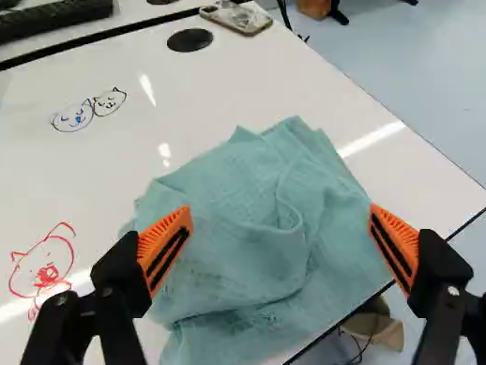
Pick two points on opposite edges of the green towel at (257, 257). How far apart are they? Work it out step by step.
True span ~ 20.5 cm
Edges: (226, 142), (282, 350)
Span in the image = sqrt((282 - 226)**2 + (350 - 142)**2) = 215 px
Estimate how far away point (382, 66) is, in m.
1.73
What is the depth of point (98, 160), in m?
0.28
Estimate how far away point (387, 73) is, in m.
1.68
